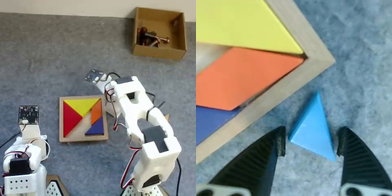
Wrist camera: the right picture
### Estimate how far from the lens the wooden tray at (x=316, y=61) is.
9.3 cm

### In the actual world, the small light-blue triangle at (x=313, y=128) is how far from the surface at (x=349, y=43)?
5.1 cm

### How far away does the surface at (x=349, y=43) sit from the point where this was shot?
9.6 cm

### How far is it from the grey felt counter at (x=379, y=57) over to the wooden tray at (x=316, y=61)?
3.6 cm

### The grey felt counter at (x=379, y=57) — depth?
9.9 cm

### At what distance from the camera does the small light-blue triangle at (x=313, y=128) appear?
10.8 cm

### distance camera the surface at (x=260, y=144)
10.1 cm

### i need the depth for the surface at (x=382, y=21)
9.2 cm

